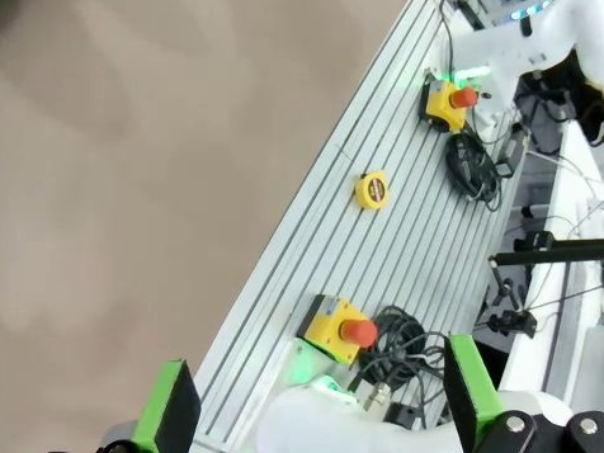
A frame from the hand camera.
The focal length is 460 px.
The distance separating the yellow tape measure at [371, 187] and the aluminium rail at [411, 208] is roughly 13 cm.
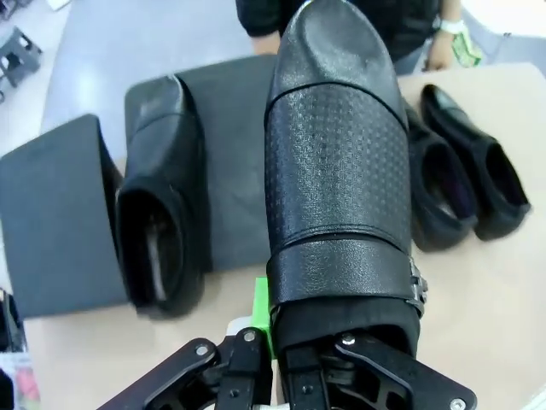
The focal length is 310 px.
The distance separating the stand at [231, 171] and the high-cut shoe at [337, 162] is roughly 24 cm.
